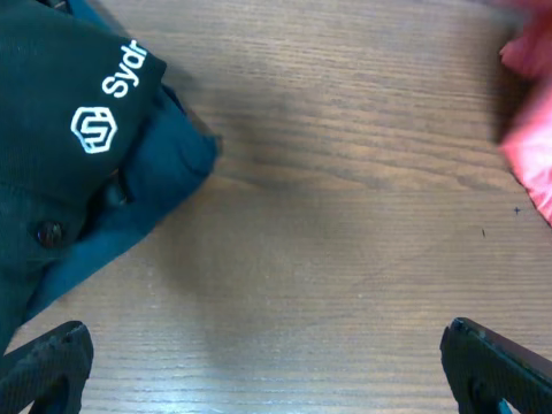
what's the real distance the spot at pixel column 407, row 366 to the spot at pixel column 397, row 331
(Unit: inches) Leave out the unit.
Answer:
1.0
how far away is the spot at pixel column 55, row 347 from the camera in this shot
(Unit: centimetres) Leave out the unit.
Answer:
7.9
